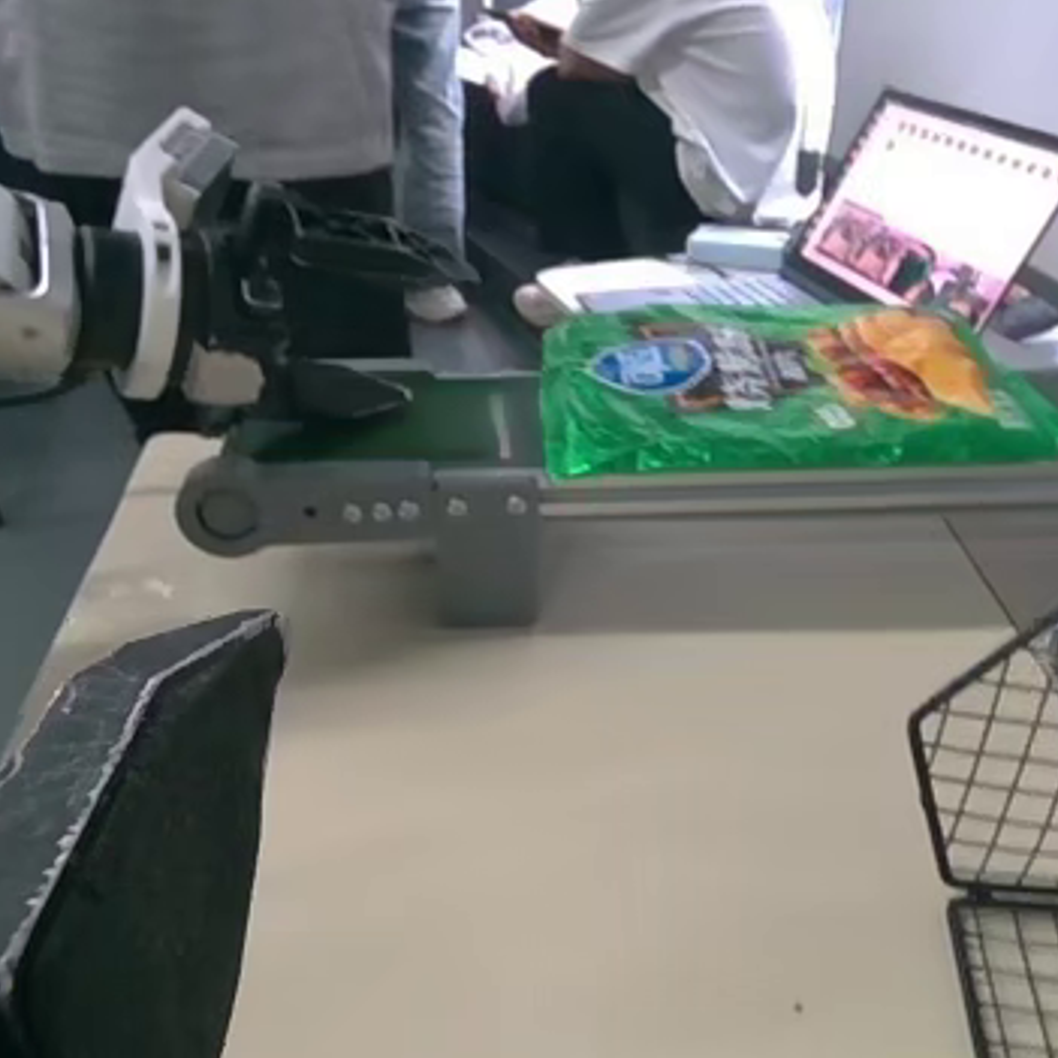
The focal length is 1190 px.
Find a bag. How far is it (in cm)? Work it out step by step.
Pixel: (667, 387)
Edges: (543, 395), (1022, 380)
Size in the image = √((1022 - 543)² + (395 - 380)²) = 479 px
True size ≈ 23.3 cm
Distance from the camera = focal length × true size / size in the image = 1190 × 23.3 / 479 = 57.9 cm
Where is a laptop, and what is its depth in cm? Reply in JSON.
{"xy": [941, 203], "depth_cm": 108.5}
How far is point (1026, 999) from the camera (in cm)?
35.1
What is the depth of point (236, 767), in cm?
8.7
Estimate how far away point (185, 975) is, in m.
0.075
